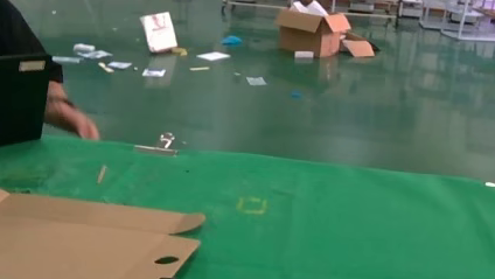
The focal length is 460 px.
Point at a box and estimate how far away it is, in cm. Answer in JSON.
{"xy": [304, 32], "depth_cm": 429.1}
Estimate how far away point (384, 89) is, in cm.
372.8
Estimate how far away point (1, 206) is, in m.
0.583
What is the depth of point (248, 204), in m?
0.647
